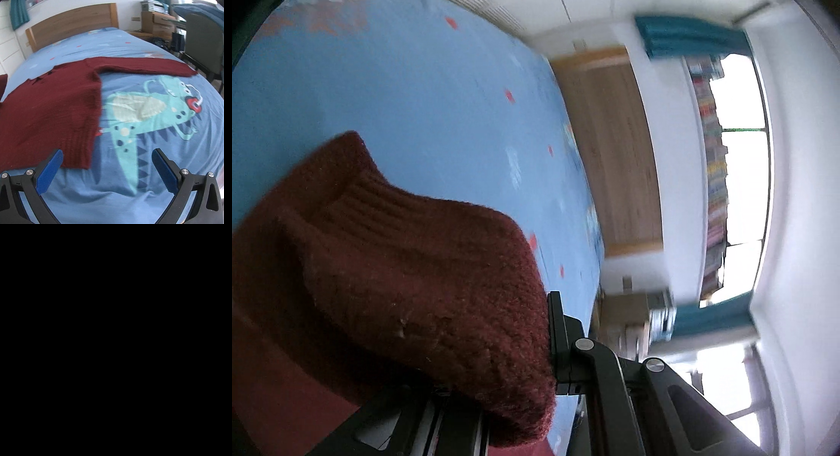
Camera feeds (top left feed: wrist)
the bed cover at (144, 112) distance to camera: 0.241 meters.
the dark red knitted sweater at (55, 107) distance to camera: 0.259 meters.
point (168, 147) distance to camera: 0.186 meters.
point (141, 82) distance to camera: 0.301 meters.
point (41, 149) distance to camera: 0.192 meters.
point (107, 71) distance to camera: 0.347 meters.
